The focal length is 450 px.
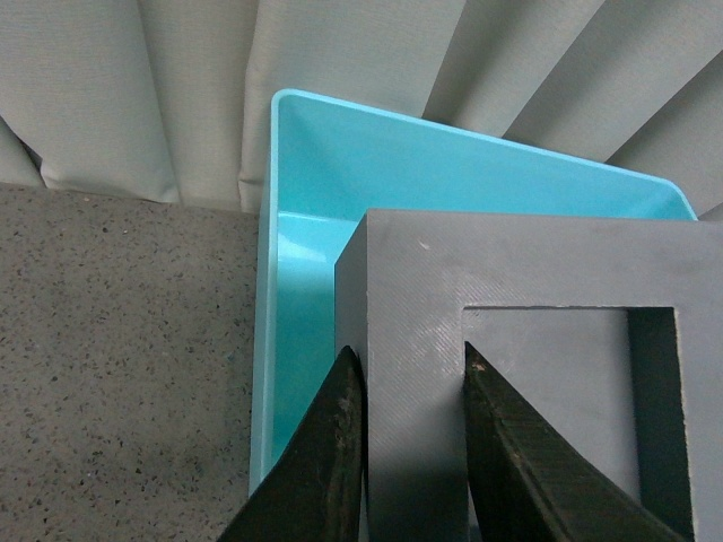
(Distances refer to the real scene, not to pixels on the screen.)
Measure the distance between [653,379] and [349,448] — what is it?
0.08m

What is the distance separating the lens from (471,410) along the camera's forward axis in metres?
0.09

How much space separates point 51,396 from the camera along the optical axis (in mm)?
229

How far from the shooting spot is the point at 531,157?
0.999 ft

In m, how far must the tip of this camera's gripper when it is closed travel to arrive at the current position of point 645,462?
0.06

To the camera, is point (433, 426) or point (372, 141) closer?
point (433, 426)

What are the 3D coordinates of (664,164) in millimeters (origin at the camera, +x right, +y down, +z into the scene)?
(251, -94, 368)

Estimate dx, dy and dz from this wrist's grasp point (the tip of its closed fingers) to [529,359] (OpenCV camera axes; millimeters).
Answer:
(30, 1, 5)

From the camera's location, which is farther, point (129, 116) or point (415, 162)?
point (415, 162)

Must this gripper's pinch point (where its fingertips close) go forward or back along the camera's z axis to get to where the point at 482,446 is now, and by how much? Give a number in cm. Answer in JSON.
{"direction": "back", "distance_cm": 2.0}

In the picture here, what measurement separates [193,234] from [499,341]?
253mm

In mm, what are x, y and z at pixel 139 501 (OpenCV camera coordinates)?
(-108, 110, 219)

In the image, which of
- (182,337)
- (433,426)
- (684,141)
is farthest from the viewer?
(684,141)

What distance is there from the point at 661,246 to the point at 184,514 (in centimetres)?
23.3

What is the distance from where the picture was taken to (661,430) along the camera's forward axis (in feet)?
0.34

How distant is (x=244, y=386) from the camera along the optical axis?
26.5 cm

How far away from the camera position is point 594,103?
0.30 m

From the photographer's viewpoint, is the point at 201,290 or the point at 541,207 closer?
the point at 201,290

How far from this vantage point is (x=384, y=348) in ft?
0.28

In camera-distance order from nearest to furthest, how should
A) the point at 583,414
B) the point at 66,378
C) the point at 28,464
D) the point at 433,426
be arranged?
the point at 433,426 → the point at 583,414 → the point at 28,464 → the point at 66,378

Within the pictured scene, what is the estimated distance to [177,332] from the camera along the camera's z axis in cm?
26.9

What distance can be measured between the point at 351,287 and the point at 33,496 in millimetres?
206

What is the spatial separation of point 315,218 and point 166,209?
104 mm

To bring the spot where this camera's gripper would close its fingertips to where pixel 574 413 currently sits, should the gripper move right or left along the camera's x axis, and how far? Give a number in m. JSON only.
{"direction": "right", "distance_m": 0.041}

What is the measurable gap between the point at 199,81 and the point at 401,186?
14.2 centimetres

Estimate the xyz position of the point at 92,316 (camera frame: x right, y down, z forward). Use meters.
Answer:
(-0.154, 0.022, 0.257)

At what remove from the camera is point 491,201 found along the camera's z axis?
339 millimetres
